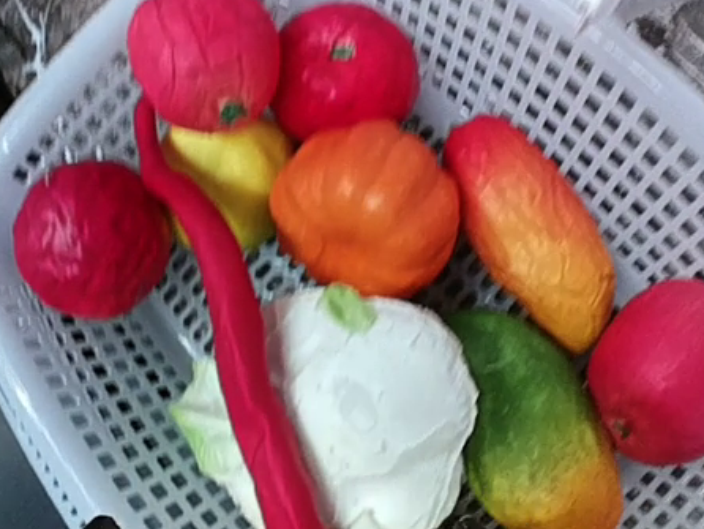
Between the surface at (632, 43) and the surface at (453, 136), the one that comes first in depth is the surface at (632, 43).
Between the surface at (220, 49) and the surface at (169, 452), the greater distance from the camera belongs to the surface at (169, 452).
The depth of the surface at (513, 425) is 20 centimeters.
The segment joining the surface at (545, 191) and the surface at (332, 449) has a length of 13 centimeters.
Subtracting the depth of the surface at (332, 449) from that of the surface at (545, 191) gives 4 centimeters.
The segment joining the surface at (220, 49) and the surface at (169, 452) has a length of 17 centimeters.
